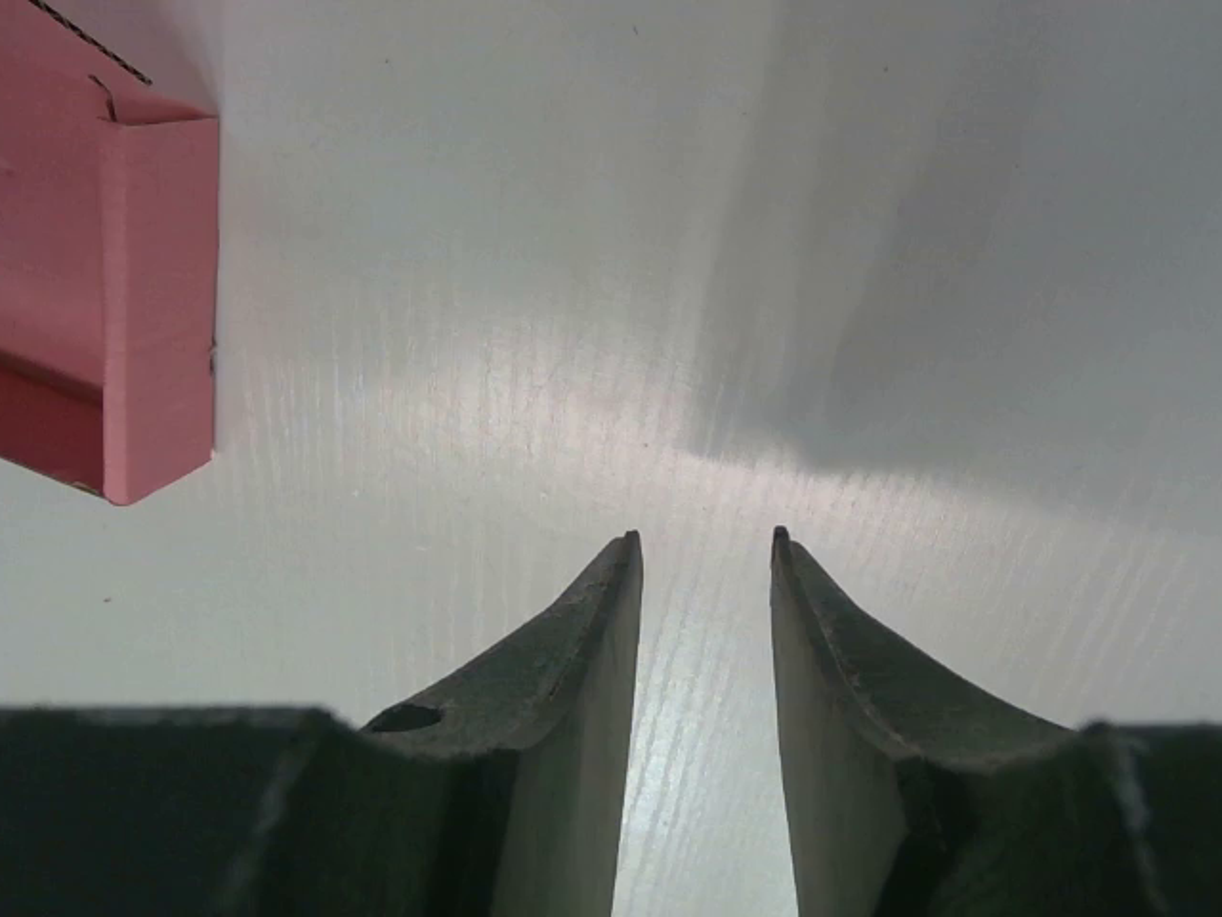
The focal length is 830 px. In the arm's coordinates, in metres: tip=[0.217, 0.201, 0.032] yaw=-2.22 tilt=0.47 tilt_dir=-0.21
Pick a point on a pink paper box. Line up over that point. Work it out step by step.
Pink paper box: at (56, 163)
Where the gripper would land: (730, 485)
Gap right in the image ≈ -0.143 m
Gap up in the image ≈ 0.060 m
Image right, in the arm's axes = (cos(yaw), sin(yaw)) = (cos(-2.22), sin(-2.22)) = (-0.605, -0.797)
Image up, in the arm's axes = (-sin(yaw), cos(yaw)) = (0.797, -0.605)
Move = gap right · image right + gap up · image up = -0.143 · (-0.605, -0.797) + 0.060 · (0.797, -0.605) = (0.134, 0.078) m
Goal = tip + move = (0.217, 0.201) + (0.134, 0.078) = (0.351, 0.279) m
Distance to move = √(0.134² + 0.078²) = 0.155 m
Lined up to begin with (within 0.02 m)? 0.155 ≥ 0.02, so no
